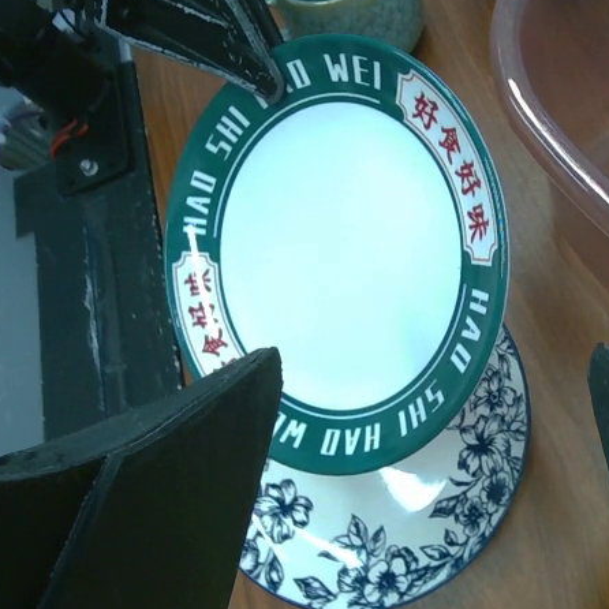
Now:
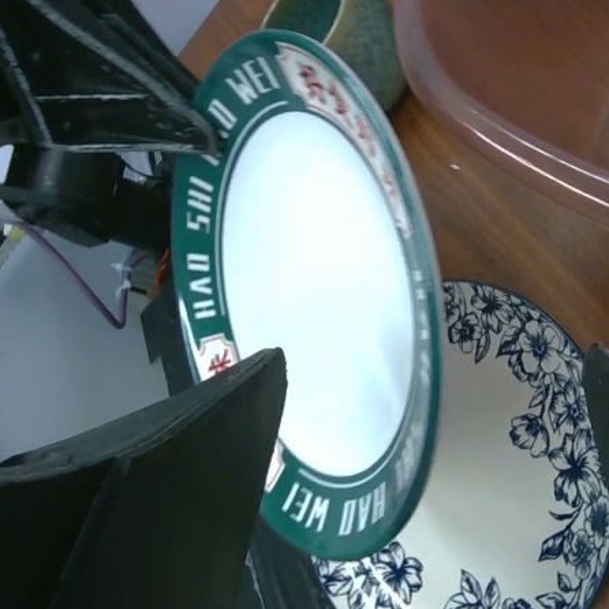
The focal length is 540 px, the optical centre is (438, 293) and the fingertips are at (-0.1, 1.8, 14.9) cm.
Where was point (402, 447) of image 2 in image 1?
[408, 402]
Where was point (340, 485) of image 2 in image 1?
[323, 415]
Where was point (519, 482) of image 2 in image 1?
[425, 448]
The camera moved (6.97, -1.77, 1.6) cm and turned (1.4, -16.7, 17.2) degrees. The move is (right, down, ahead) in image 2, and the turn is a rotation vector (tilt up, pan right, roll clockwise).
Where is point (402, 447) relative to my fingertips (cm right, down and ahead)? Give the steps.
Same point in image 1: (408, 402)
Lens distortion: small
Corrected for the turn = (408, 402) rotated by (-1.4, 16.7, -17.2) degrees = (603, 400)
Disparity in x = 603 - 402 = 201 px
Pixels from centre = 603 - 438 = 165 px
Depth = (focal length × move right - pixels from centre × move ahead) / disparity = (540 × 6.97 - 165 × 1.6) / 201 = (3763.8 - 264) / 201 = 3499.8 / 201 = 17.4 cm
Right of the camera = (x - centre x) × depth / focal length = (402 - 438) × 17.4 / 540 = -1.2 cm
Down from the camera = (y - centre y) × depth / focal length = (447 - 293) × 17.4 / 540 = 5.0 cm
From the fingertips = (right, down, depth) - fingertips = (-1.2, 5.0, 17.4) - (-0.1, 1.8, 14.9) = (-1.1, 3.2, 2.5) cm
Between the fingers? no
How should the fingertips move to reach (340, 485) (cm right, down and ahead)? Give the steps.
Same point in image 1: (323, 415)
Lens distortion: small
Corrected for the turn = (323, 415) rotated by (-1.4, 16.7, -17.2) degrees = (523, 433)
Disparity in x = 523 - 340 = 183 px
Pixels from centre = 523 - 438 = 85 px
Depth = (focal length × move right - pixels from centre × move ahead) / disparity = (540 × 6.97 - 85 × 1.6) / 183 = (3763.8 - 136) / 183 = 3627.8 / 183 = 19.8 cm
Right of the camera = (x - centre x) × depth / focal length = (340 - 438) × 19.8 / 540 = -3.6 cm
Down from the camera = (y - centre y) × depth / focal length = (485 - 293) × 19.8 / 540 = 7.0 cm
From the fingertips = (right, down, depth) - fingertips = (-3.6, 7.0, 19.8) - (-0.1, 1.8, 14.9) = (-3.5, 5.2, 4.9) cm
Between the fingers? no
